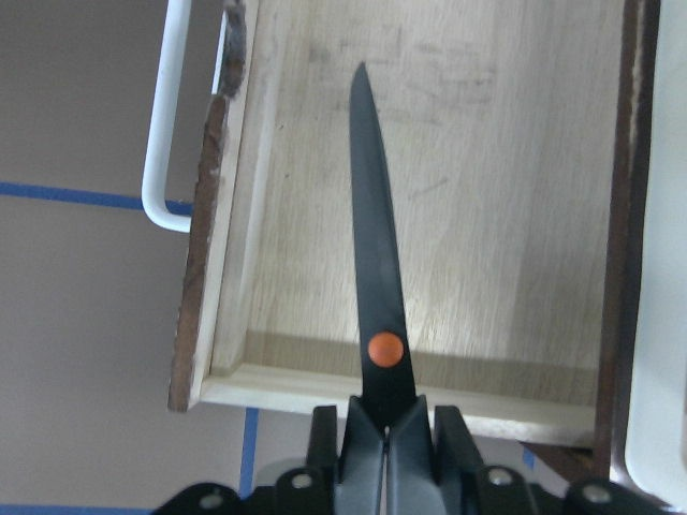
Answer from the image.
- spatial distance the surface at (32, 112) to the surface at (386, 469) (centimetres): 38.5
- depth of the surface at (386, 469) (centimetres): 14.4
- the surface at (582, 353) depth from viewpoint (centimetres): 29.5
